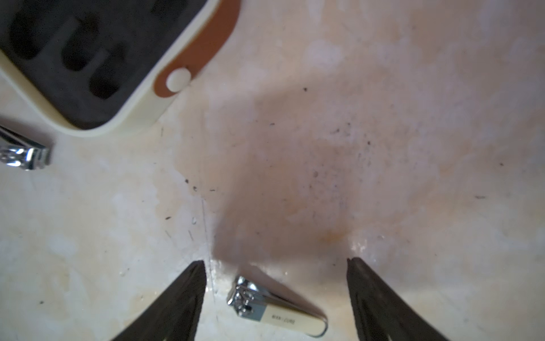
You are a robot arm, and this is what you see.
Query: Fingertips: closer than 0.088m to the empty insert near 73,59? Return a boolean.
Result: false
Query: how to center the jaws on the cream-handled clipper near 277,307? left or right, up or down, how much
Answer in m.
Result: 0.003m to the right; 0.020m down
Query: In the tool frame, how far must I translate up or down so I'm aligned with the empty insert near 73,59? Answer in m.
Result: 0.091m up
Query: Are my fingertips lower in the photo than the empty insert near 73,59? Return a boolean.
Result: true
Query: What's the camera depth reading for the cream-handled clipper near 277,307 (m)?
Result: 0.102m
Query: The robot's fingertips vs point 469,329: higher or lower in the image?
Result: higher
